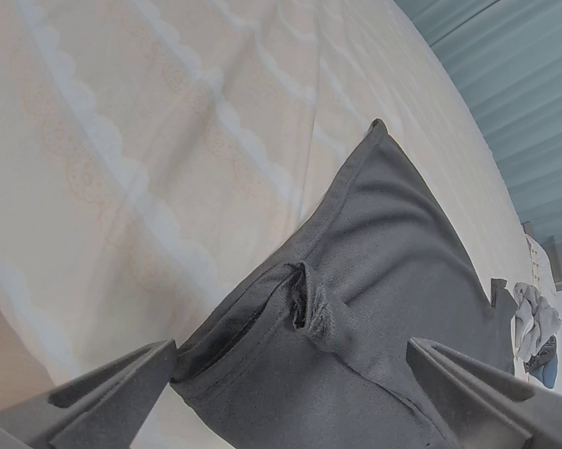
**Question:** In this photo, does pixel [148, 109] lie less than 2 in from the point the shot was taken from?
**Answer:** No

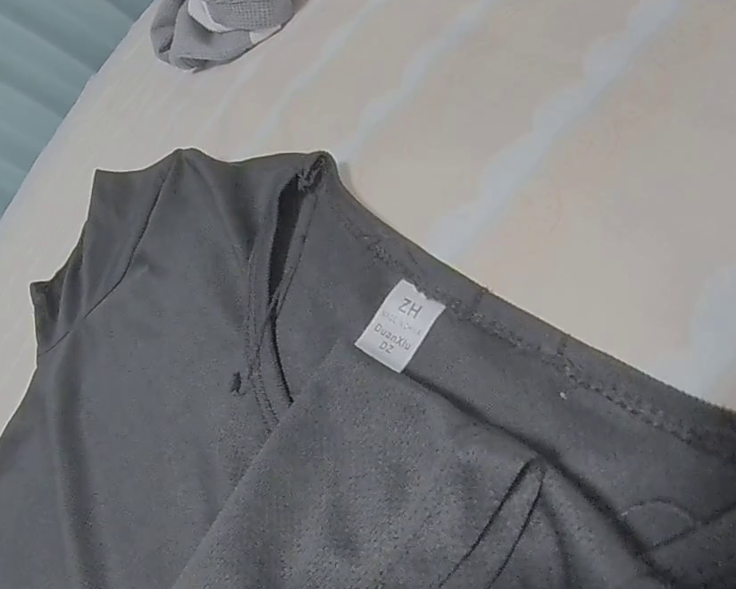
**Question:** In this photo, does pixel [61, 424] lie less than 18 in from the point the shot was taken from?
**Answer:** Yes

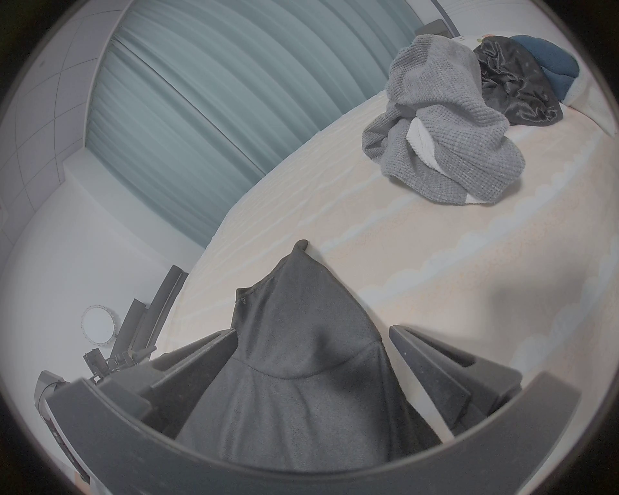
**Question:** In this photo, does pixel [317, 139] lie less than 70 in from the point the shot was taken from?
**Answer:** Yes

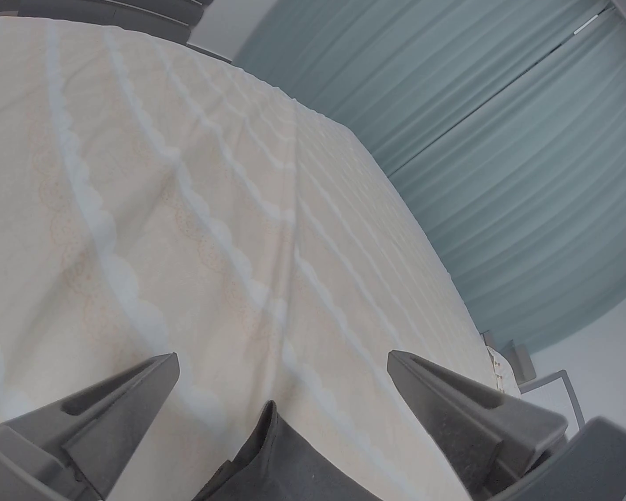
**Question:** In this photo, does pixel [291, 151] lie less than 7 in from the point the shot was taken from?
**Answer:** No

